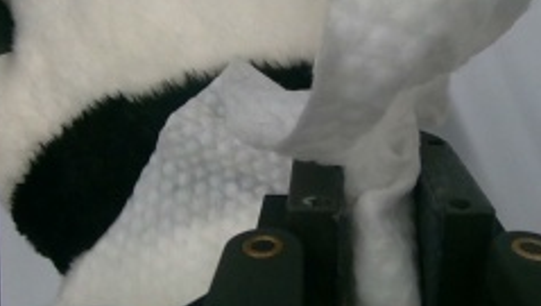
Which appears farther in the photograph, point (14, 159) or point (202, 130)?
point (14, 159)

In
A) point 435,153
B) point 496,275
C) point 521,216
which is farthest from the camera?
point 521,216

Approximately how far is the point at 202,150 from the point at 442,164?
46 mm

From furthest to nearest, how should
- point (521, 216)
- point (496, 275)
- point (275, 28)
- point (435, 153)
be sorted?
point (521, 216) > point (275, 28) > point (435, 153) > point (496, 275)

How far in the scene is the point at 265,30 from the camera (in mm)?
120

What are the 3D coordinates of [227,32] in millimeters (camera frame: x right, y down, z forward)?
(-10, -29, 120)

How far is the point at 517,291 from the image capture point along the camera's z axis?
0.195 feet

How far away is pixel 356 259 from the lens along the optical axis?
0.08m

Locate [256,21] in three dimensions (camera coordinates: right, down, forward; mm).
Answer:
(-3, -32, 120)

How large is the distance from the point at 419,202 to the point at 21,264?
0.691 ft

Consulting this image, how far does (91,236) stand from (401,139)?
0.07 meters

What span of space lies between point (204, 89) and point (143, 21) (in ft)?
0.11

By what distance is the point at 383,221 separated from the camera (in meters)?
0.08

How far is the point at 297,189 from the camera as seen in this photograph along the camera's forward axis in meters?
0.08

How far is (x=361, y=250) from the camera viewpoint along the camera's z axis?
8.3 cm

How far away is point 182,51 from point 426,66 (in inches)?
2.70

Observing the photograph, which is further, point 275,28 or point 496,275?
point 275,28

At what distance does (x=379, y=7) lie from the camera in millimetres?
66

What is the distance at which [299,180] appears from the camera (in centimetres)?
8.4

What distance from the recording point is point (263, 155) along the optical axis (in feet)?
0.31

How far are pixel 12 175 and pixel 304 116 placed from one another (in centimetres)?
9.8

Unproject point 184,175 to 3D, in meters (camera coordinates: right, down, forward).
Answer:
(-0.017, 0.004, 0.100)

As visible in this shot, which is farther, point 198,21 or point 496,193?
point 496,193
